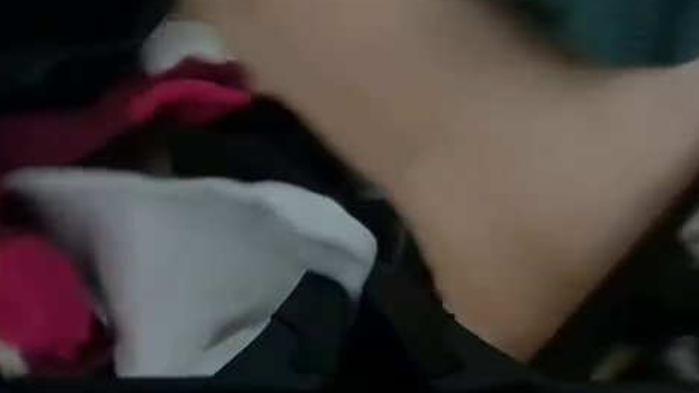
(1) Distance of the surface at (305,317) from camera < 10 centimeters? (yes/no)
Solution: yes
(2) Which is farther from the spot the photo was taken from, the surface at (195,192) or the surface at (600,188)?
Solution: The surface at (600,188) is more distant.
(3) hey which is further back, the surface at (507,374) or the surface at (579,170)
Solution: The surface at (579,170), it's more distant.
(4) how far away is the surface at (516,140) from the camera in this shot
Solution: About 28.7 centimeters from the camera.
